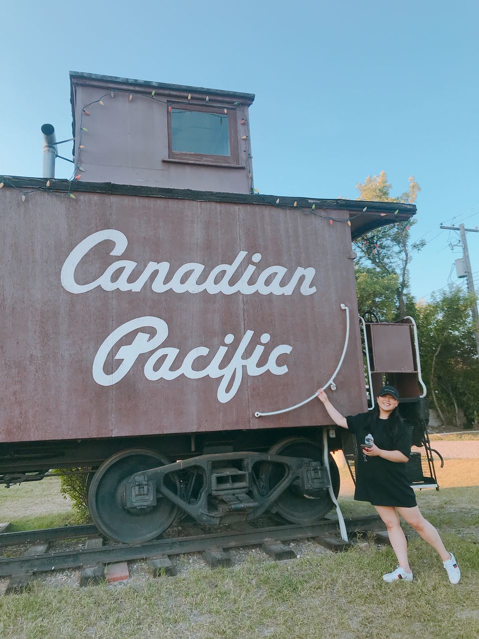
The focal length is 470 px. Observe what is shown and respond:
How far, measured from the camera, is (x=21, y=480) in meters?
4.75

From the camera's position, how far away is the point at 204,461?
4.77 meters

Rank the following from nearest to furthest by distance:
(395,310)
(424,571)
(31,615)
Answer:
(31,615)
(424,571)
(395,310)

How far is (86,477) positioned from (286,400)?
2.68 metres

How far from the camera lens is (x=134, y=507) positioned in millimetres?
4652

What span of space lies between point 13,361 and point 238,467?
2579 millimetres

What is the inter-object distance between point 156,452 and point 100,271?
1.96 metres

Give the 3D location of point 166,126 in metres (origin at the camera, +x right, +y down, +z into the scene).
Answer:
(-0.96, -2.55, 6.15)

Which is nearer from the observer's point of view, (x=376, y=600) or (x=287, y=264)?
(x=376, y=600)

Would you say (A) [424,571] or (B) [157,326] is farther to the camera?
(B) [157,326]

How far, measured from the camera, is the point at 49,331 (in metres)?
4.33

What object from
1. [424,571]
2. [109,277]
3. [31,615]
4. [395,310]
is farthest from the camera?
[395,310]

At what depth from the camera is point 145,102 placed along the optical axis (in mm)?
6176

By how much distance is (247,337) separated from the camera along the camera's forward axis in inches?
192

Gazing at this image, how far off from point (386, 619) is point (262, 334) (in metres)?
2.69

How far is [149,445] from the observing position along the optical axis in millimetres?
5016

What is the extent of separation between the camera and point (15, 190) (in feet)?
14.7

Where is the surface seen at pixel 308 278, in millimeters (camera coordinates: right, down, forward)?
(769, -456, 5219)

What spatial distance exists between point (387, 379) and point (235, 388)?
2.40 m

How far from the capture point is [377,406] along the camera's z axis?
4.38 metres

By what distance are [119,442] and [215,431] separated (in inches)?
40.4

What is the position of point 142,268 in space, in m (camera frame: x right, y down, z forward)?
(-0.98, -0.52, 4.70)

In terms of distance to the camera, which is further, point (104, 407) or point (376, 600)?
point (104, 407)
